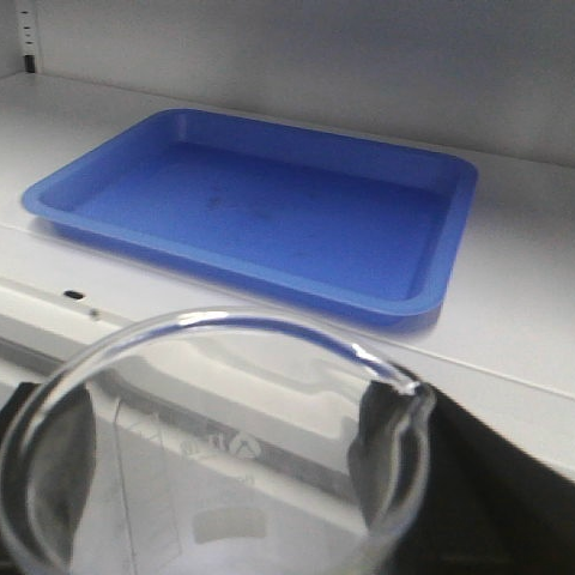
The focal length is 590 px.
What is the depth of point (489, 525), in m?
0.08
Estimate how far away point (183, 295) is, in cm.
41.2
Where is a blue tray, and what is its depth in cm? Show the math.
Location: (328, 222)
Edge pixels: (57, 171), (456, 247)
Apparent span = sqrt((456 - 57)**2 + (247 - 171)**2) = 406 px
Physical span ~ 32.2 cm
Depth = focal length * physical span / apparent span = 590 * 32.2 / 406 = 46.8 cm
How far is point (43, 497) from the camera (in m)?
0.09
